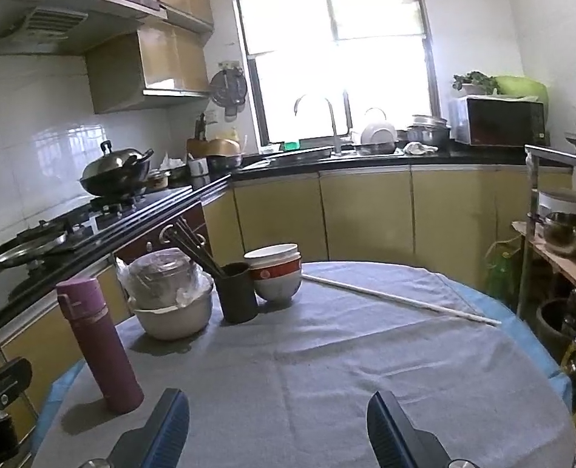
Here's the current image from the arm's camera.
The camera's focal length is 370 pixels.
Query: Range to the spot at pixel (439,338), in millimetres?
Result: It's about 574 millimetres away.
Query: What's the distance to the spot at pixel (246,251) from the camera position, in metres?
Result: I'd estimate 1.897 metres.
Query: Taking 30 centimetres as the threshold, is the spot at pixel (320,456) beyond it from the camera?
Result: Yes
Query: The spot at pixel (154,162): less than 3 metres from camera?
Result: Yes
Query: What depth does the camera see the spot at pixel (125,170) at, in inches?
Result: Roughly 52.4 inches from the viewpoint.
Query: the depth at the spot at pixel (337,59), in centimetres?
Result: I'd say 212.9 centimetres.
